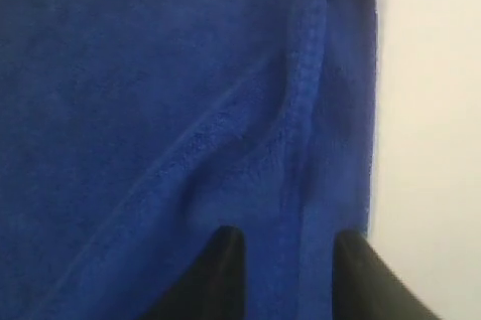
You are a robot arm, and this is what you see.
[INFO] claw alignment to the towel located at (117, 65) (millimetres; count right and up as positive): -61, +32
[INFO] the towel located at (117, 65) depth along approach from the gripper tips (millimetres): 79
